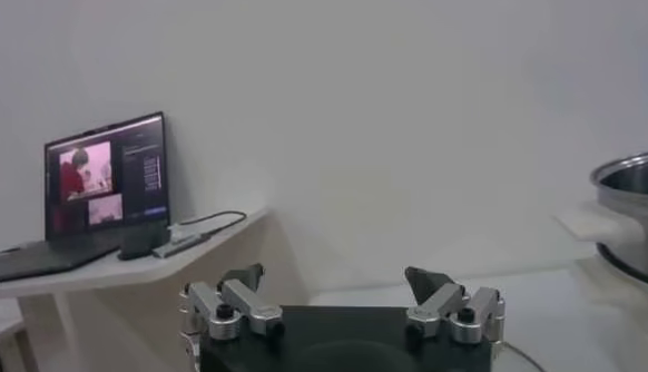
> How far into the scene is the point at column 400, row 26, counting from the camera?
26.6 in
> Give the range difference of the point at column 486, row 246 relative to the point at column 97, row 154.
-7.5 in
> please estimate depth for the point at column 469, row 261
27.0 in
